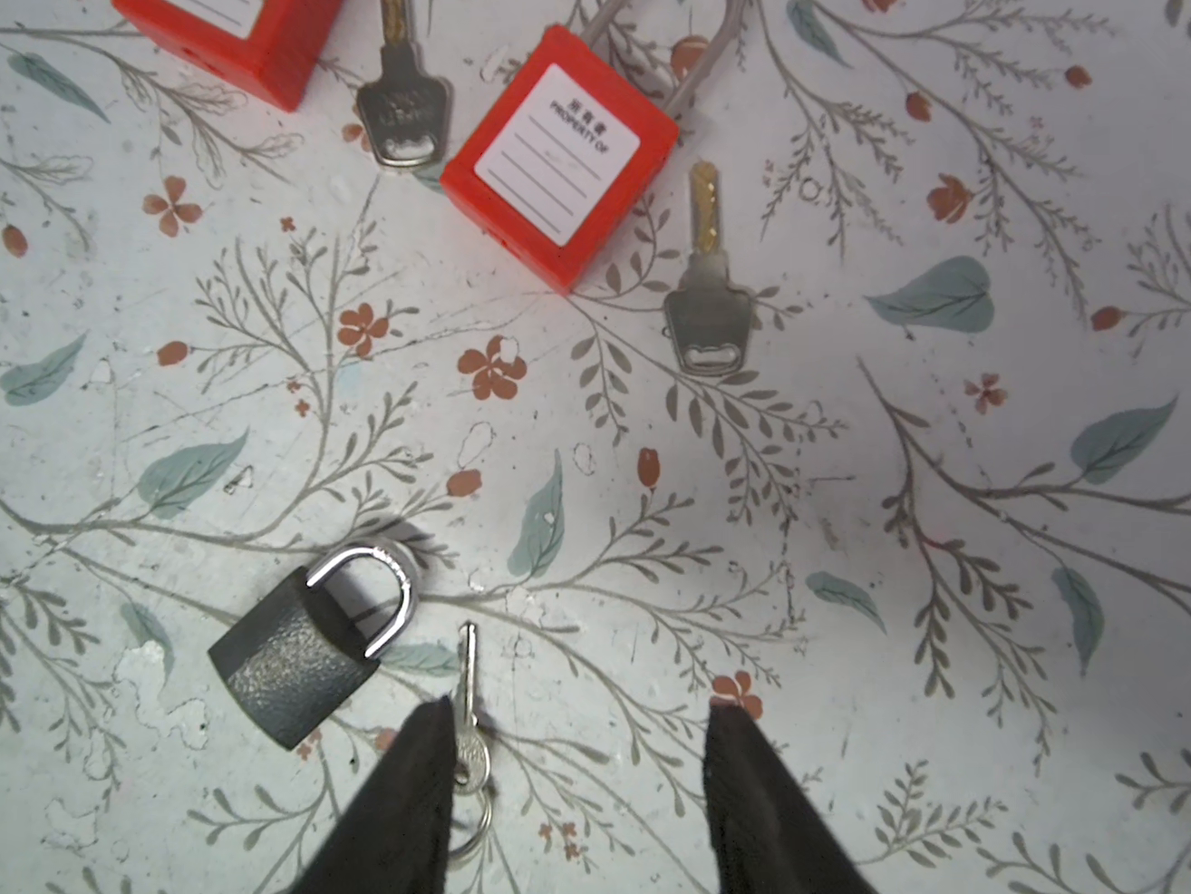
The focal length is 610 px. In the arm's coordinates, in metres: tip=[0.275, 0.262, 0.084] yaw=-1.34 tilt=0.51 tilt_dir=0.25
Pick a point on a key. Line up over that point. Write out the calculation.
Key: at (711, 311)
Going straight down, the gripper lands at: (577, 604)
Error right in the image ≈ 0.036 m
Error up in the image ≈ 0.073 m
Image right, in the arm's axes = (cos(yaw), sin(yaw)) = (cos(-1.34), sin(-1.34)) = (0.229, -0.973)
Image up, in the arm's axes = (-sin(yaw), cos(yaw)) = (0.973, 0.229)
Move = error right * image right + error up * image up = 0.036 * (0.229, -0.973) + 0.073 * (0.973, 0.229) = (0.079, -0.018) m
Goal = tip + move = (0.275, 0.262) + (0.079, -0.018) = (0.354, 0.244) m
Distance to move = sqrt(0.079^2 + (-0.018)^2) = 0.081 m
Lined up before moving (within 0.02 m)? 0.081 >= 0.02, so no
